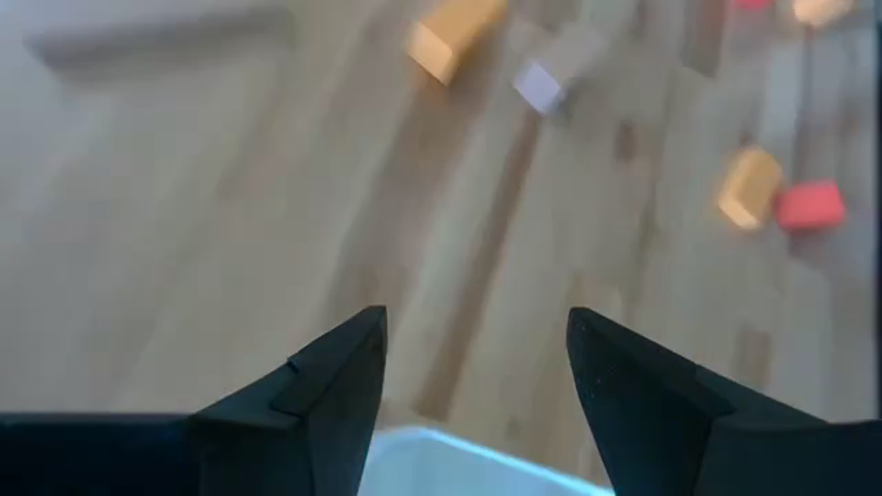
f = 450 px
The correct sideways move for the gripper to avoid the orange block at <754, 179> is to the left.
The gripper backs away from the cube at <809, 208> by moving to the left.
